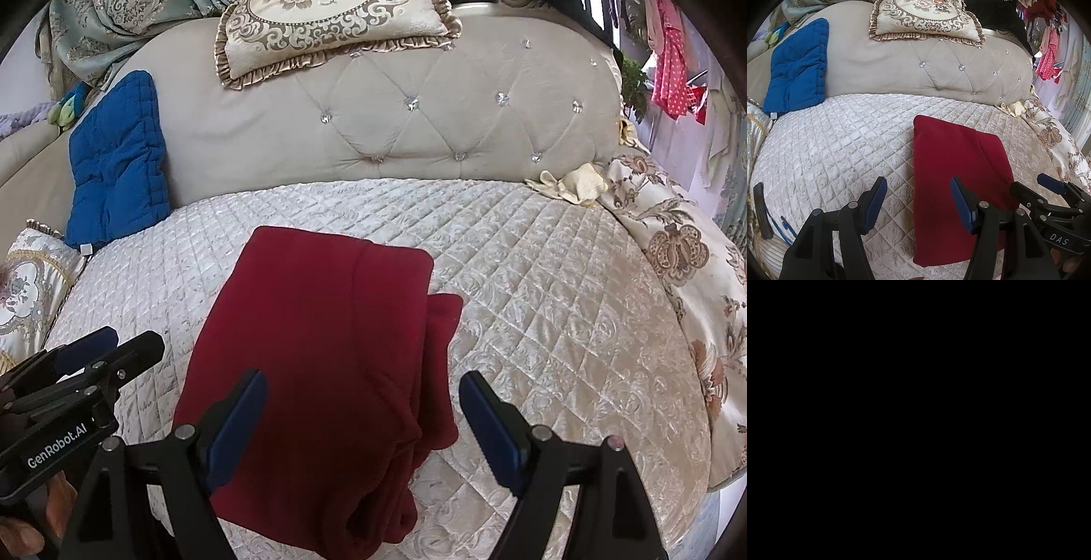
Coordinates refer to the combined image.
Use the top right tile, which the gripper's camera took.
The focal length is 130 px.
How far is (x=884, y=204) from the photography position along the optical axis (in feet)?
0.686

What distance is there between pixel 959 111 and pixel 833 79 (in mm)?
594

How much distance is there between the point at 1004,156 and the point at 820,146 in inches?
17.39

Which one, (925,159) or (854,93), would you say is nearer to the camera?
(925,159)

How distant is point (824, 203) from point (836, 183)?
52mm

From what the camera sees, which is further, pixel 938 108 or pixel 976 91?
pixel 976 91

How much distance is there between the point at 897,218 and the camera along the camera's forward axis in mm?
194

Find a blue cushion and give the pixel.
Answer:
[796, 68]

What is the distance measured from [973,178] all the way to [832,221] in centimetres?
19.1

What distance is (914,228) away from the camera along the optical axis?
14.8cm

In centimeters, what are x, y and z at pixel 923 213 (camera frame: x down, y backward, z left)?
(9.1, -15.7, -0.6)

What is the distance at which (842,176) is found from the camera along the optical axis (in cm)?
23.7

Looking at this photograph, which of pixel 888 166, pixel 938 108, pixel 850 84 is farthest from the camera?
pixel 850 84

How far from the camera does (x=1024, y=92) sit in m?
0.508

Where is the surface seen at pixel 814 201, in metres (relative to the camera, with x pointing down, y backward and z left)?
(0.115, -0.184, 0.210)

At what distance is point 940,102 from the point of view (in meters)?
0.500

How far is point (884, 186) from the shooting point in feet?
0.372

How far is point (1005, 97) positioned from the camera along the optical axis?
0.532 m
